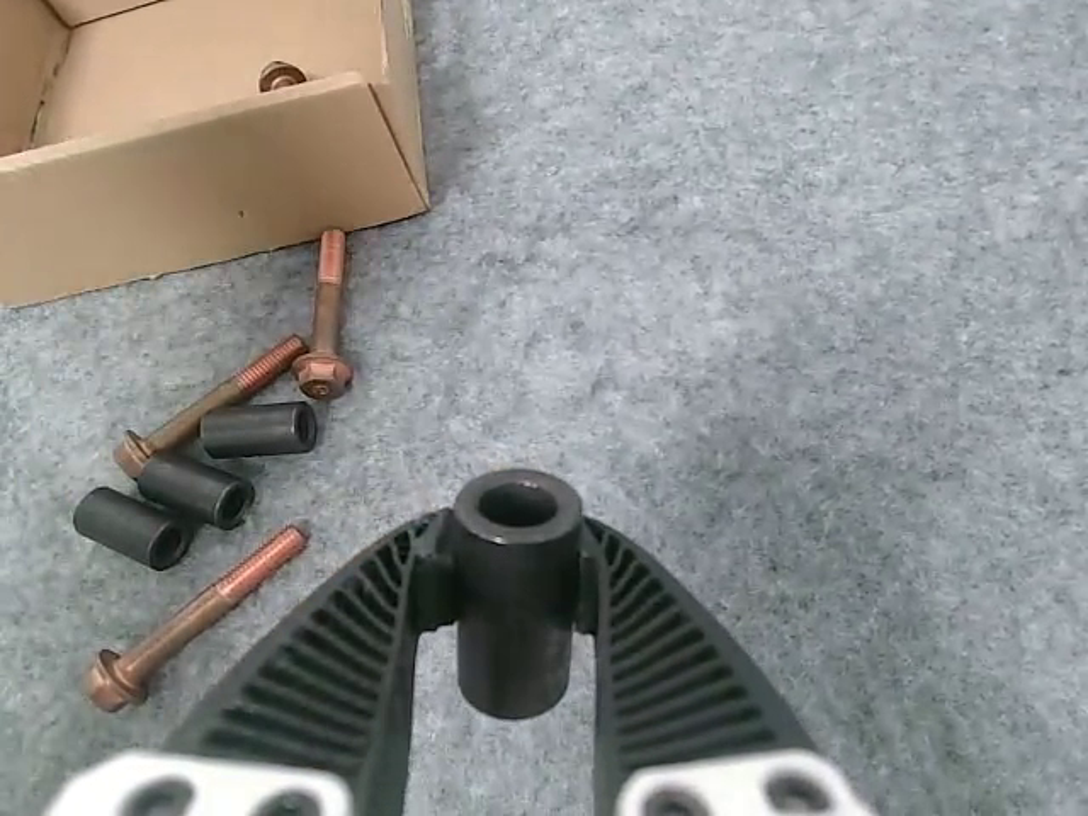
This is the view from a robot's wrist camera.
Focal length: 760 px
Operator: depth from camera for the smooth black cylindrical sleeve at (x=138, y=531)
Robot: around 24.9 cm
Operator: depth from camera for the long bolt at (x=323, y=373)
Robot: around 26.7 cm
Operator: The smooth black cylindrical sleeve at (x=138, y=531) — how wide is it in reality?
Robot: around 1.7 cm
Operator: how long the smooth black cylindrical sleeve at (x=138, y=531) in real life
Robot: around 3.8 cm
